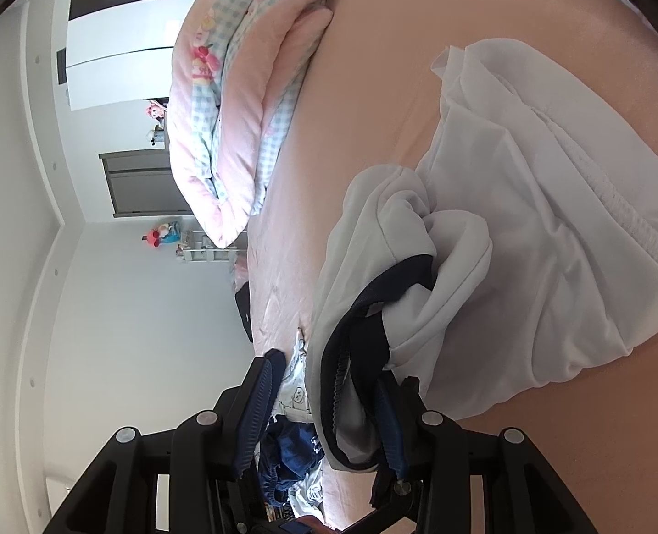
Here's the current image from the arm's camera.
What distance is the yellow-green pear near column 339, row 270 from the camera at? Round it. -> Not in view.
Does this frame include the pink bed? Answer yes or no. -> Yes.
